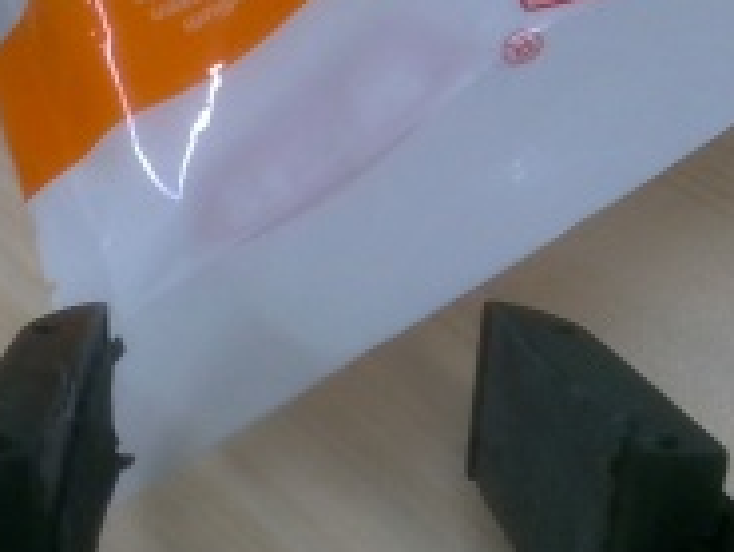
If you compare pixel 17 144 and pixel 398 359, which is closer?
pixel 398 359

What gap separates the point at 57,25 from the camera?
0.156 metres

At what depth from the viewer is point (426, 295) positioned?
125 millimetres

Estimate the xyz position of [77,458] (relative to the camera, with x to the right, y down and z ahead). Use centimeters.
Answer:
(-2.7, 1.7, 7.7)

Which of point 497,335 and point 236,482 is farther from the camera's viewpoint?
point 236,482

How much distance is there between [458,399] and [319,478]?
0.023m

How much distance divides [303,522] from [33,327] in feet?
0.177

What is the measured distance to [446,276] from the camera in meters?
0.125

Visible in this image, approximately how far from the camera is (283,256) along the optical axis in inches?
4.42

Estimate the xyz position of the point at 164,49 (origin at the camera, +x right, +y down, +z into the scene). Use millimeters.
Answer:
(-35, -39, 148)

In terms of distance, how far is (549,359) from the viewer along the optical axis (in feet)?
0.278

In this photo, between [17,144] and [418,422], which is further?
[17,144]

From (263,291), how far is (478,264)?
1.22 inches

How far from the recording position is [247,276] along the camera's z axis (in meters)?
0.113

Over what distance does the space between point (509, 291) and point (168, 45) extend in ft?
0.233

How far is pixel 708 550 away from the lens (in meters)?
0.073

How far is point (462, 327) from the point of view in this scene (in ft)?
0.427
